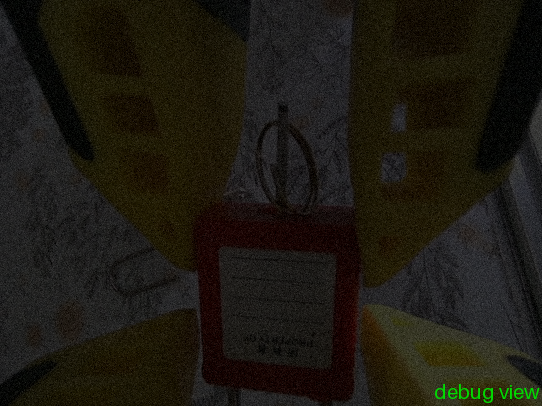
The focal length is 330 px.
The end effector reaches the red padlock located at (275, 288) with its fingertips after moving 0.1cm left, 2.2cm up and 1.0cm back.
